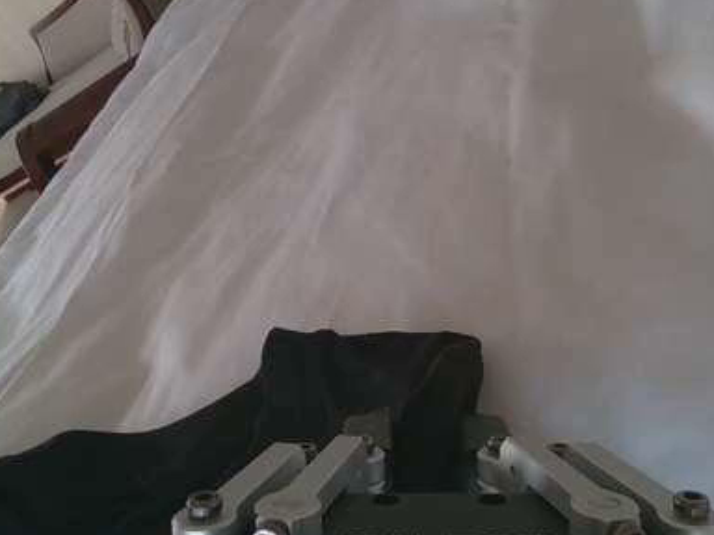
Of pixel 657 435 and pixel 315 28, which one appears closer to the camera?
pixel 657 435

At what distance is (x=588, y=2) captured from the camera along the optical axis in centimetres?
36.6

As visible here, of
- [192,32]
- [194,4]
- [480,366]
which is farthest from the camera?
[194,4]

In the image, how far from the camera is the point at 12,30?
3.52 metres

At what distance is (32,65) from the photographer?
3626mm

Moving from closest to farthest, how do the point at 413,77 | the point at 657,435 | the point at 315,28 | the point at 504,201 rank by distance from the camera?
1. the point at 657,435
2. the point at 504,201
3. the point at 413,77
4. the point at 315,28

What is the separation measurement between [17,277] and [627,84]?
55.6 centimetres

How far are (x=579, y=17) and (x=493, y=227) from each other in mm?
147

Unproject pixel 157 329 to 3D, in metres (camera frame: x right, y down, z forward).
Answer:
(-0.106, 0.033, 0.393)

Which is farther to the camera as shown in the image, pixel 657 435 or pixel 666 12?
pixel 666 12

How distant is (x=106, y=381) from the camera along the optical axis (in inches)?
14.96

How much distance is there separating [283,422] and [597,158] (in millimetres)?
154

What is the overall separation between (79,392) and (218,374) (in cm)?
10.5

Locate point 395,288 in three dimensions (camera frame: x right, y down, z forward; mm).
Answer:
(16, 9, 292)

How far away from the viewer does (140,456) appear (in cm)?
29.9

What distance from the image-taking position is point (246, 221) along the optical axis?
1.390 feet

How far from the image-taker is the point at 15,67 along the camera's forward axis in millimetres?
3646

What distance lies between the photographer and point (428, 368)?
0.23 metres

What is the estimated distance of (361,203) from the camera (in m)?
0.36

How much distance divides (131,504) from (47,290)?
1.027ft

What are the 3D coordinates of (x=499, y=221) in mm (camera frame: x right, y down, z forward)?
(56, -18, 283)

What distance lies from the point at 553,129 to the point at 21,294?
471mm

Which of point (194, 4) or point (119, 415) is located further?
point (194, 4)
